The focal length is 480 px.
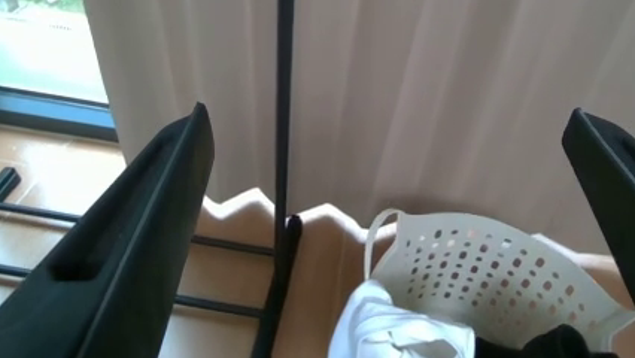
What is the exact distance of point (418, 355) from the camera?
58.4cm

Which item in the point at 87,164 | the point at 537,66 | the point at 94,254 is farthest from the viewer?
the point at 87,164

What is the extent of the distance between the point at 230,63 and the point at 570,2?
0.672 metres

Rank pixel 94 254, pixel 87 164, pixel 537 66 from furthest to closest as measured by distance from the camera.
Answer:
pixel 87 164 > pixel 537 66 > pixel 94 254

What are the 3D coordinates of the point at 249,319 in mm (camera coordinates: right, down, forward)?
(-146, 307, 1097)

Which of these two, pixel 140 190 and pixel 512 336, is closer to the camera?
pixel 140 190

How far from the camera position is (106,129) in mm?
1454

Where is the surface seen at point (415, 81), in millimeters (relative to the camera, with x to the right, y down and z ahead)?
(200, -199, 969)

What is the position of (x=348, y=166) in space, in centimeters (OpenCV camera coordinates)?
(7.5, -3.2, 116.8)

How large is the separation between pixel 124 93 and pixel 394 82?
0.594 metres

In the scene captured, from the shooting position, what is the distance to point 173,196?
15.1 cm

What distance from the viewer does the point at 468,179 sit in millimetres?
1116

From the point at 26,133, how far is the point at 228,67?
32.17 inches

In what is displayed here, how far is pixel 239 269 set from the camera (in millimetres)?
1197

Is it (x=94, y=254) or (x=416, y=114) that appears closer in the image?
(x=94, y=254)

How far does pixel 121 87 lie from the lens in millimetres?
1086

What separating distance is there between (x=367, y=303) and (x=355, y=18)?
53.0 centimetres

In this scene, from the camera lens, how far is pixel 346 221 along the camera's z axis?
4.314 feet

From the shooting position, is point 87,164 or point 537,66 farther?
point 87,164

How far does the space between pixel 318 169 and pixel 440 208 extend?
31.8 centimetres

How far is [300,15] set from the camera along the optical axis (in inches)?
36.28

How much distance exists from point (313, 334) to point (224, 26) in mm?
676

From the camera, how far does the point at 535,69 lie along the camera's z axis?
2.959 feet
